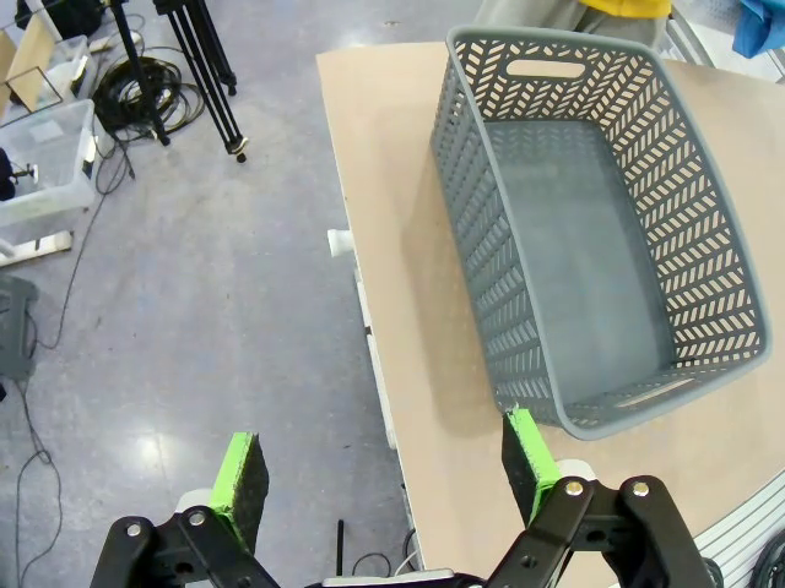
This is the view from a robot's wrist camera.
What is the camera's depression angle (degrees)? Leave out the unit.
74

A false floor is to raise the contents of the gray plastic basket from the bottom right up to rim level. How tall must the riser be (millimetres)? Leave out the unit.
120

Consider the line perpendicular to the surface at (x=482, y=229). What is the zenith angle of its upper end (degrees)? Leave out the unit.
87

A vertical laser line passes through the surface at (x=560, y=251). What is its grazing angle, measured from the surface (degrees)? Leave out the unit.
89

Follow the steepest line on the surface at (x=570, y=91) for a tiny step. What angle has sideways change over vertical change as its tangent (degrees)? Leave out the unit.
4

